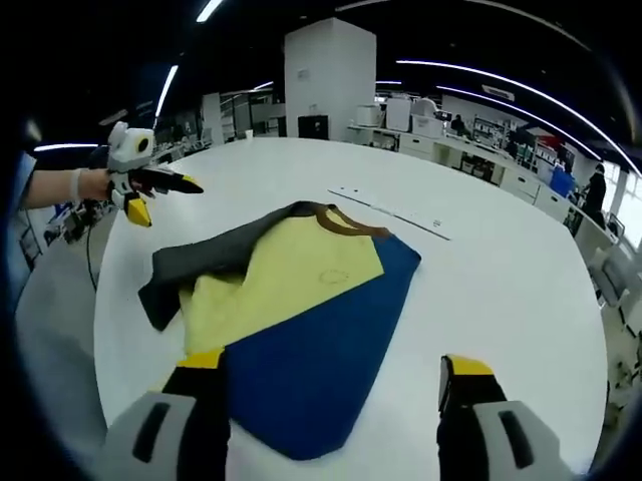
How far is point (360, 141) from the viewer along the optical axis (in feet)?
8.638

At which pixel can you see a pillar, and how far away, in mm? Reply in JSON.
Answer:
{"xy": [329, 80], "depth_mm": 2045}

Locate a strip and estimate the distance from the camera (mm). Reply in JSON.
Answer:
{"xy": [390, 212], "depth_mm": 391}

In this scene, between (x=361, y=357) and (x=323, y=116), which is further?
(x=323, y=116)

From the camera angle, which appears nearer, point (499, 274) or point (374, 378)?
point (374, 378)

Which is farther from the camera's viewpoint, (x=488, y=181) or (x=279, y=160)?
(x=488, y=181)

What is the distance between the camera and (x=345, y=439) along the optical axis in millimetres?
111

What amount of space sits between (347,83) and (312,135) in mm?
963

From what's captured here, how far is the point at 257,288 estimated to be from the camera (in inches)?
8.60

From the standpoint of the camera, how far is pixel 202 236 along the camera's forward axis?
0.329 metres

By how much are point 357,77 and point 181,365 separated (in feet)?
11.232

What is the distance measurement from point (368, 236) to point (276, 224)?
5.94 inches

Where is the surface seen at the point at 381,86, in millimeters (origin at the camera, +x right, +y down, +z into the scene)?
(1478, -4997, 4587)

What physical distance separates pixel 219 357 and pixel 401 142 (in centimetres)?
239.1

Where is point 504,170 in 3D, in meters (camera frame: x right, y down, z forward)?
(1.684, -0.843, 1.424)

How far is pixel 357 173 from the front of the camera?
584 millimetres

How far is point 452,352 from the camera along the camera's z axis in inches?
6.75

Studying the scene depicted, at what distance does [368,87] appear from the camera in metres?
2.422

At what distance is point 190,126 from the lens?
3944 mm
